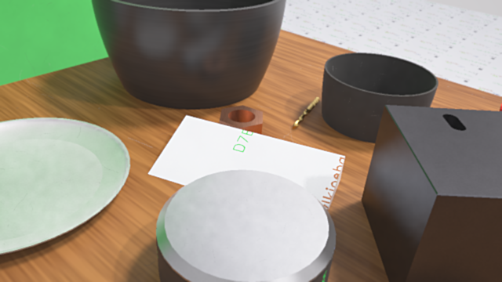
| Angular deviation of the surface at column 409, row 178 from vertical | 0 degrees |
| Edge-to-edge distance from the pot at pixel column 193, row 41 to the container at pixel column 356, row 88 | 4.8 cm |
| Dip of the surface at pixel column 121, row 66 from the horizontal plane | 75 degrees |
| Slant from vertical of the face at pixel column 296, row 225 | 90 degrees |
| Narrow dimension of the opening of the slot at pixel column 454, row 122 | 0.8 cm |
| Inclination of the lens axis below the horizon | 32 degrees |
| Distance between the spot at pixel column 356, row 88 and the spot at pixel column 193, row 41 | 12.6 cm |
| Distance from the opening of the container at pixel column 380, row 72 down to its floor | 3.8 cm |
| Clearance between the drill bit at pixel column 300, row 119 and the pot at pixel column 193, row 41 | 5.0 cm |
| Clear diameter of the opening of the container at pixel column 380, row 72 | 8.7 cm |
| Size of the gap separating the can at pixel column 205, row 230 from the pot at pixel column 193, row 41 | 12.2 cm |
